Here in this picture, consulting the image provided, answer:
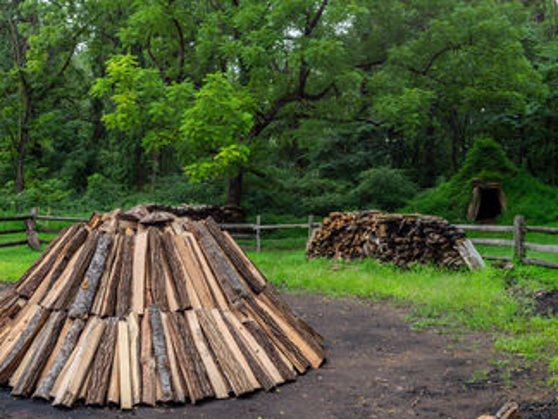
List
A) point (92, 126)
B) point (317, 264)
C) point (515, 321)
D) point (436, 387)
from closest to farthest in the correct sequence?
point (436, 387), point (515, 321), point (317, 264), point (92, 126)

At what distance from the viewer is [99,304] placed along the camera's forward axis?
233 inches

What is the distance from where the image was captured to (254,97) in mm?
17092

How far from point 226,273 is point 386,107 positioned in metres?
10.9

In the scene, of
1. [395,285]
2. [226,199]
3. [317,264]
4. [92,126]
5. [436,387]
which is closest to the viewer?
[436,387]

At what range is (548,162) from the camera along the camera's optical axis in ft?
82.9

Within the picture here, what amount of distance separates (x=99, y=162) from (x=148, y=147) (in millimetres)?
12257

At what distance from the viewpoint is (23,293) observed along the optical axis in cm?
651

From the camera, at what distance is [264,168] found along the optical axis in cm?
2177

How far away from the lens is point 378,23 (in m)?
18.3

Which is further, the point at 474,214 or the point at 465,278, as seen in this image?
the point at 474,214

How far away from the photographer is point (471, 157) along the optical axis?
1920 centimetres

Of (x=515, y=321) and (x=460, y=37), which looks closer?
(x=515, y=321)

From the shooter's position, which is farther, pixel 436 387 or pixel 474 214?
pixel 474 214

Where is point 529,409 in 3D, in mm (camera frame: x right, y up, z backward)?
(1940, -1545, -4543)

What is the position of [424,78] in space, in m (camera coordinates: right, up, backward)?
(4.42, 3.97, -17.81)

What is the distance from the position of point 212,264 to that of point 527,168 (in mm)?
23220

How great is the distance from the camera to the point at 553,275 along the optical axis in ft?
33.7

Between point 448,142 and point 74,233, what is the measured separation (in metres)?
23.6

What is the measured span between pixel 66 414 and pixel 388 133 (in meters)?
21.4

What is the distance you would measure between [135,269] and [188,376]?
54.9 inches

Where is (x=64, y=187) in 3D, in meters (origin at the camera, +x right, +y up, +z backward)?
(-9.43, 1.00, -27.02)

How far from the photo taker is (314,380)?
5719 millimetres
